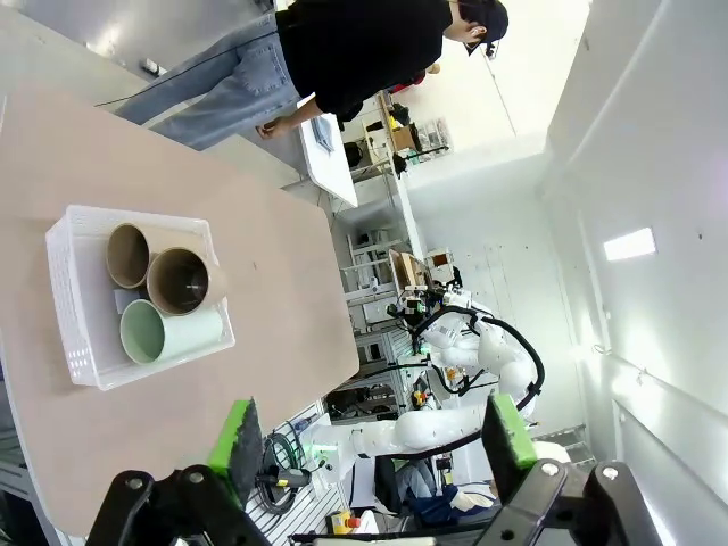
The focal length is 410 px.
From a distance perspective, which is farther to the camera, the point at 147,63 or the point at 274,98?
the point at 147,63

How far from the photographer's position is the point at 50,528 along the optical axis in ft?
1.006

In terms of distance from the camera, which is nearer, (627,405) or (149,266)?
(149,266)

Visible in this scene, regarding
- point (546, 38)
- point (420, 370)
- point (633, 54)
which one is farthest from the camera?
point (546, 38)

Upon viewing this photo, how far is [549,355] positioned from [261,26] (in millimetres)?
5100

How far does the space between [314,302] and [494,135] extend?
159.47 inches

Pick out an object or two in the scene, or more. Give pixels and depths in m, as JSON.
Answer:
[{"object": "basket", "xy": [80, 330], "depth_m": 0.380}]

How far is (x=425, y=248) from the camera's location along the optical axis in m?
5.380

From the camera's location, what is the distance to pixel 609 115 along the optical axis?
2.421 m

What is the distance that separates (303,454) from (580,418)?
5149mm

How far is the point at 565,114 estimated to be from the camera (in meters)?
3.276

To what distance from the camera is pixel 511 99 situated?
4401 mm

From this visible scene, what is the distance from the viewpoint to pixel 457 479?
3108 mm

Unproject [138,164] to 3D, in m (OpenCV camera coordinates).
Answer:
(-0.374, -0.190, 0.598)

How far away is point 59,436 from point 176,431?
210 millimetres

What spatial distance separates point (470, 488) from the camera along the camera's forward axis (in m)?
3.004

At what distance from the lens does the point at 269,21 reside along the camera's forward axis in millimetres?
1111

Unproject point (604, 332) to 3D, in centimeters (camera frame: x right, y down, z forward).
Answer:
(254.2, 56.7, 381.5)
